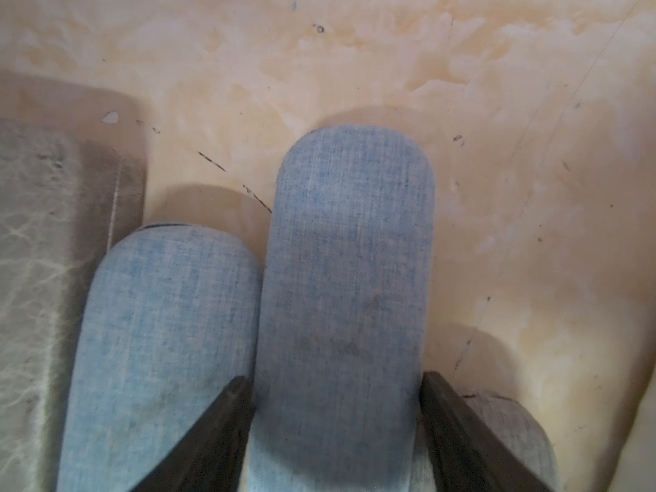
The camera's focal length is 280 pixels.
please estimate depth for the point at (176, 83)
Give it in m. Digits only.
0.124

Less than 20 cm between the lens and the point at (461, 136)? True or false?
true

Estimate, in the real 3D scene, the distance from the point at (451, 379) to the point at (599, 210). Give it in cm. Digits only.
10.1

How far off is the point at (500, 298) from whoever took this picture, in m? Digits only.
0.127

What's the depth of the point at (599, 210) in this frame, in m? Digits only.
0.127

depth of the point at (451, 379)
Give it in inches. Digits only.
5.0

